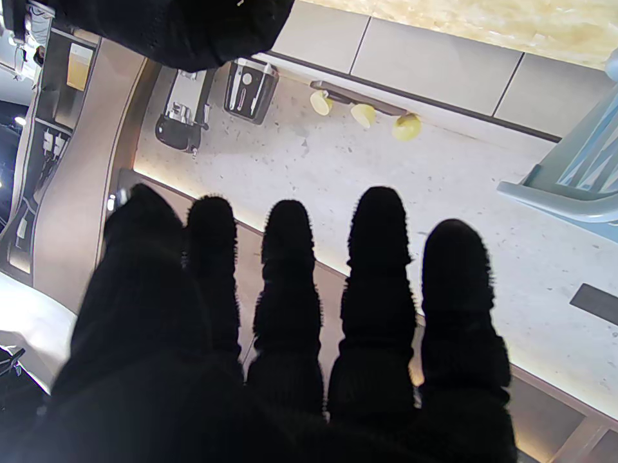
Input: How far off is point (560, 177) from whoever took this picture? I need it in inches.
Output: 12.1 inches from the camera.
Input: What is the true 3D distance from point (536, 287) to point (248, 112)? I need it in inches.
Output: Estimated: 22.9 inches.
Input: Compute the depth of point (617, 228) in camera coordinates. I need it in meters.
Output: I'd say 0.409 meters.
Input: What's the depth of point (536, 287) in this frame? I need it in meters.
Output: Close to 0.532 meters.
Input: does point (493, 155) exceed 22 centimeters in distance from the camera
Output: yes
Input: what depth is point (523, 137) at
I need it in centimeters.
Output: That's 52.3 centimeters.
